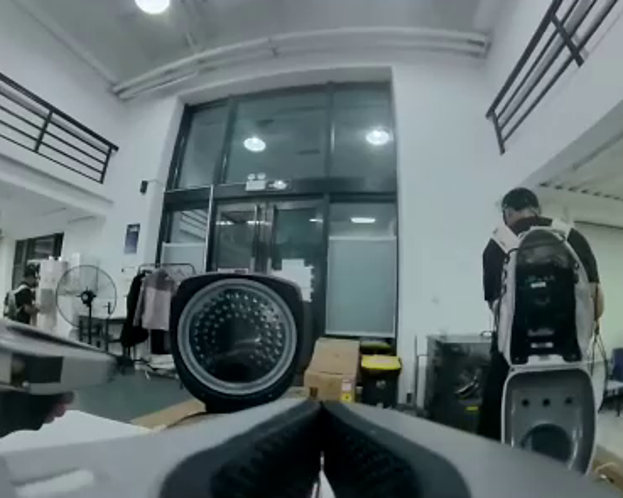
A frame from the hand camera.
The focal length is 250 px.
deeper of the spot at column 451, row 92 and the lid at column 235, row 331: the spot at column 451, row 92
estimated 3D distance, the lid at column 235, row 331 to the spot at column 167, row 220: 3.95 meters
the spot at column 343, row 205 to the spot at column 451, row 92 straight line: 2.22 meters
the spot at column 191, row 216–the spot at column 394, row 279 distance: 3.03 meters
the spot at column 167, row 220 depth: 3.75 meters
